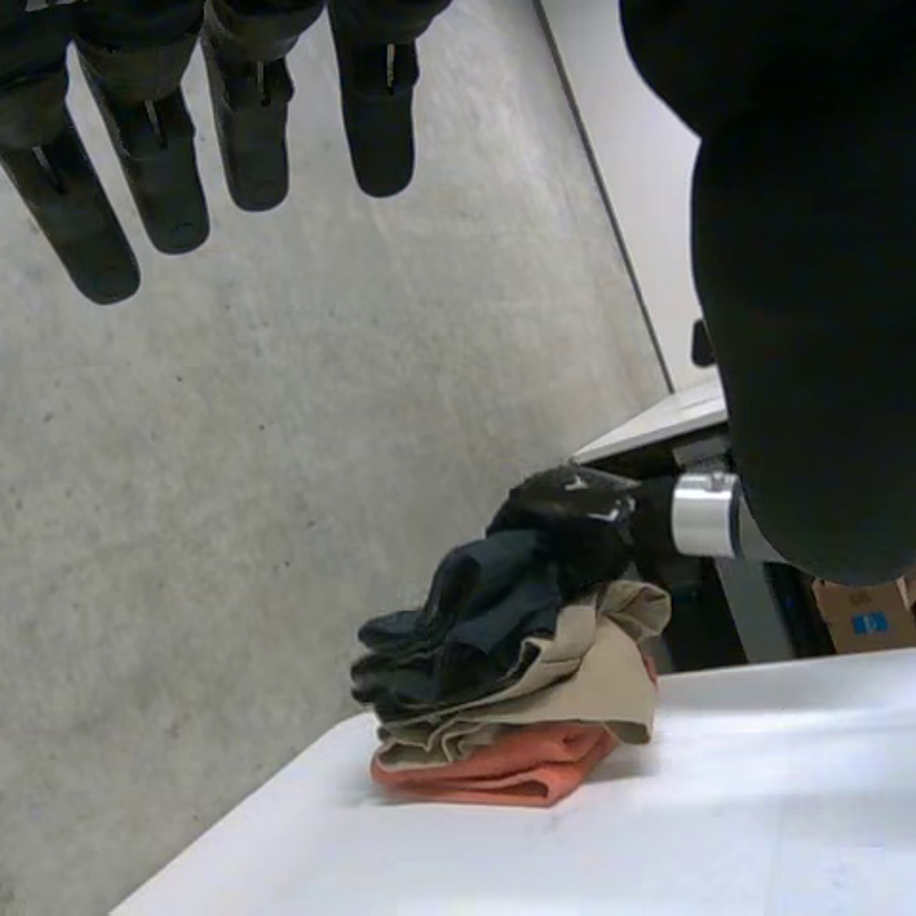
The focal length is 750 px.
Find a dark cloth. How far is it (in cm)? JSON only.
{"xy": [449, 653], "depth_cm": 58.0}
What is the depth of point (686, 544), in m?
0.579
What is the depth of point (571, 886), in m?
0.464
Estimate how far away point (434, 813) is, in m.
0.614
